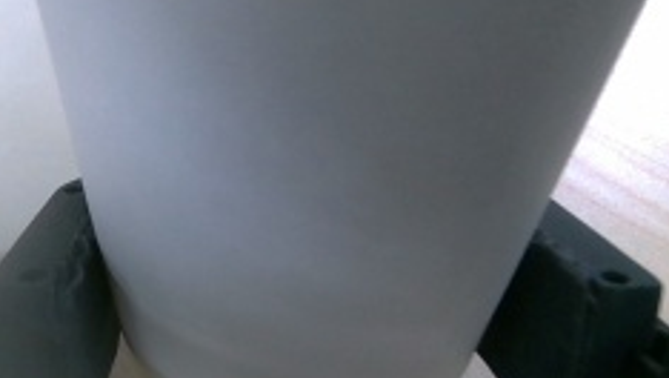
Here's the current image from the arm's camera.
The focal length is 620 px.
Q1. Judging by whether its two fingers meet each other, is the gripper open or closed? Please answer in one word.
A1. Open

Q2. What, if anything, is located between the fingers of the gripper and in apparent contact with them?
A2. A smooth, pale grey or white tapered object resembling a cup is between the fingers of the gripper.

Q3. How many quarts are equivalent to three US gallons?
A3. Three US gallons are equivalent to 12 US quarts.

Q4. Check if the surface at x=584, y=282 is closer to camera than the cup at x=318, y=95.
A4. No.

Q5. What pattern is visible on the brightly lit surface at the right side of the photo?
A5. The surface shows faint streaks resembling wood grain.

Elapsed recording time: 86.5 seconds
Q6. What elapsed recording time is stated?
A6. The stated elapsed recording time is 86.5 seconds.

